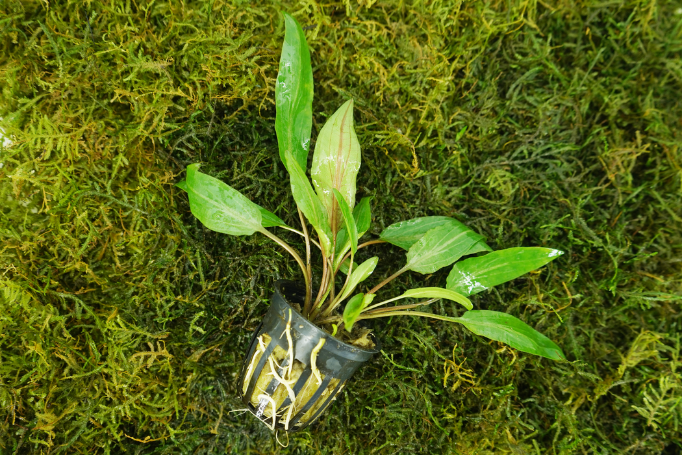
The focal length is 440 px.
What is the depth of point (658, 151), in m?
0.244
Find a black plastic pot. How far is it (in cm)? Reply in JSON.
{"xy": [303, 373], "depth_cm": 18.4}
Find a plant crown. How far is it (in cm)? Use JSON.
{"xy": [357, 218], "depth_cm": 20.2}
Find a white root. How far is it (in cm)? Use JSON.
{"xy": [253, 361], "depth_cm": 19.4}
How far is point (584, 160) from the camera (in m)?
0.244
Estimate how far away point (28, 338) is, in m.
0.199
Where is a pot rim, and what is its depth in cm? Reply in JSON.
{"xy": [321, 330], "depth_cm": 17.7}
